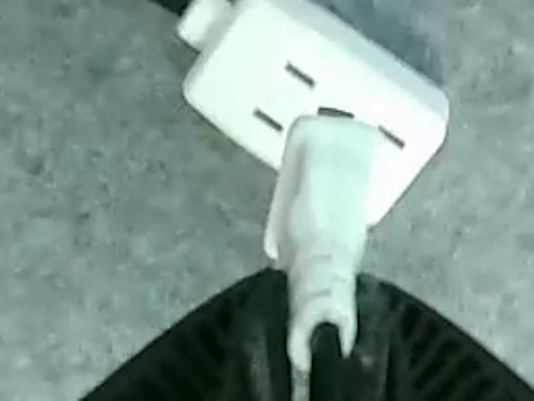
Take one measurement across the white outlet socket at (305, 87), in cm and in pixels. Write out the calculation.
Real size: about 3.2 cm
Endpoints: (258, 159), (347, 26)
Size in pixels = sqrt((347 - 258)^2 + (159 - 26)^2) = 160 px
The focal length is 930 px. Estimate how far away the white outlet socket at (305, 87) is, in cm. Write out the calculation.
Depth = focal length * real size / size in pixels = 930 * 3.2 / 160 = 18.6 cm
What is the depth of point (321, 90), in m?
0.183
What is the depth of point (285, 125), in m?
0.186
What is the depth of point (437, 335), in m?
0.113
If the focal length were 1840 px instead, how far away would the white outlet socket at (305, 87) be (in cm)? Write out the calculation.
Depth = focal length * real size / size in pixels = 1840 * 3.2 / 160 = 36.8 cm
